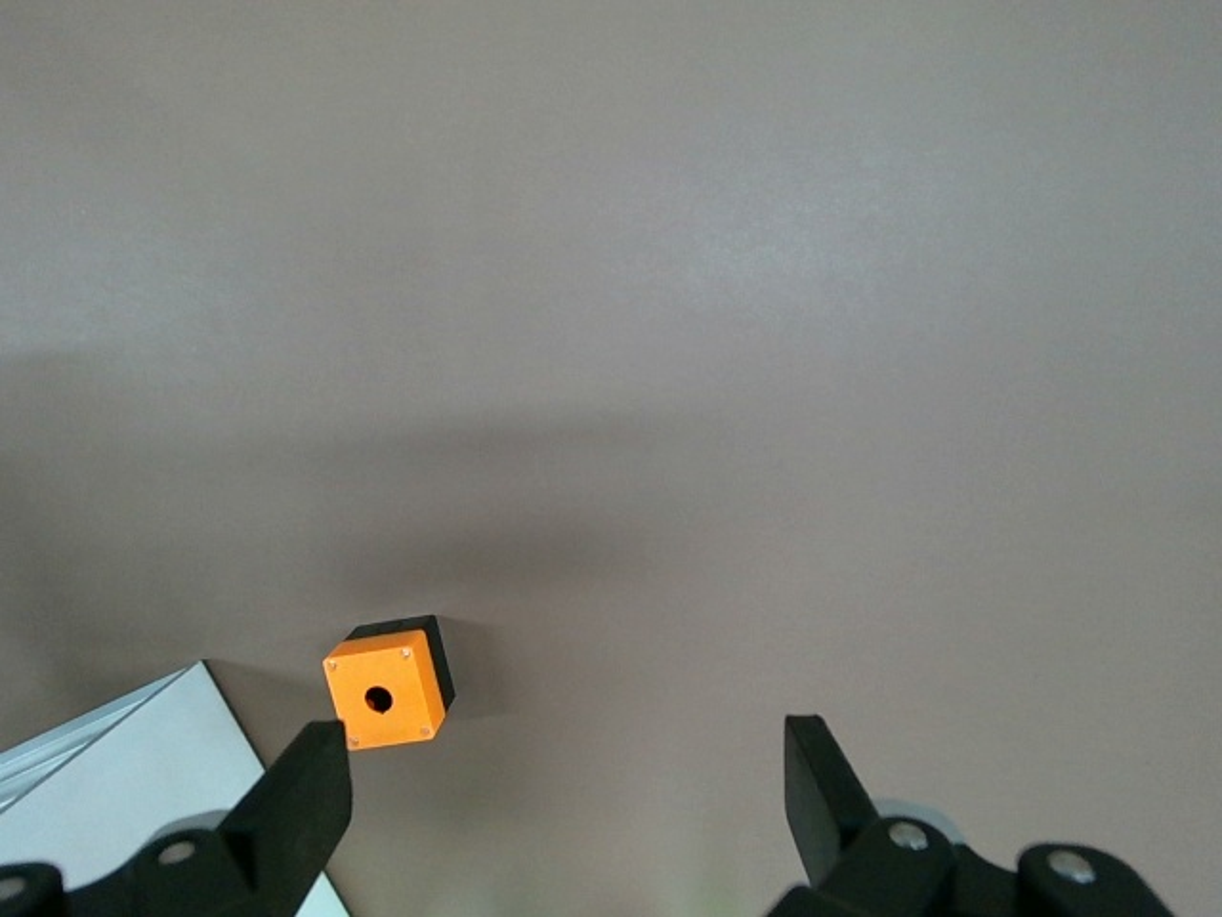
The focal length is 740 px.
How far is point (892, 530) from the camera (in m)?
0.577
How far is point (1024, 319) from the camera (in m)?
0.540
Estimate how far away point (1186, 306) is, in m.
0.531
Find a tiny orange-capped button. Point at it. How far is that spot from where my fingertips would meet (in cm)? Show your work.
Where the fingertips would meet: at (566, 730), depth ≈ 16.4 cm
Tiny orange-capped button: at (388, 673), depth ≈ 55.6 cm
Ahead = object depth - fingertip depth = 55.6 - 16.4 = 39.2 cm
Right of the fingertips ≈ -16.0 cm
Down from the fingertips ≈ 10.0 cm
Distance = √(ahead² + right² + down²) = √(39.2² + (-16.0)² + 10.0²) = 43.5 cm
